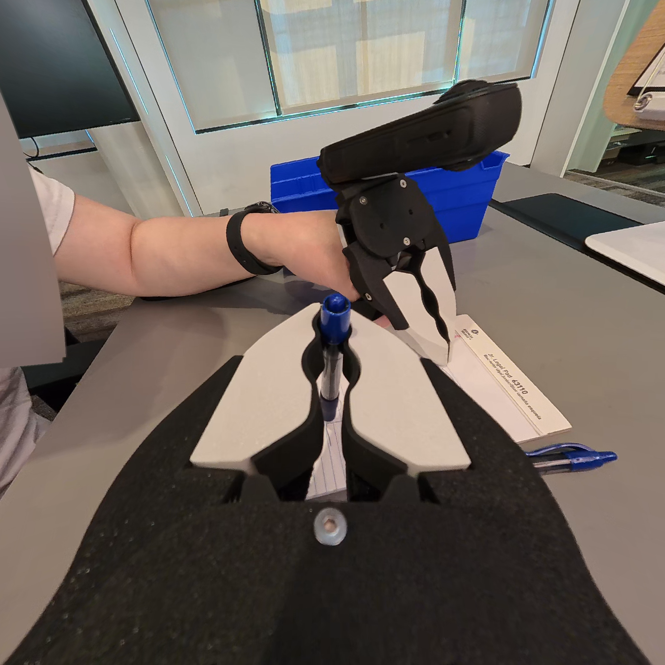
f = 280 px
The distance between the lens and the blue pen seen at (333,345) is 108 mm.
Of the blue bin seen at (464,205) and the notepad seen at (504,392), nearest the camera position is the notepad.
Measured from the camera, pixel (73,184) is 2321 mm away.
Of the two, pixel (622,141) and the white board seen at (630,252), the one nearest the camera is the white board seen at (630,252).
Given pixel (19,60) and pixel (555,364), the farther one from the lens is pixel (19,60).
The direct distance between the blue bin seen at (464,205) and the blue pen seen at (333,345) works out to 342 mm.
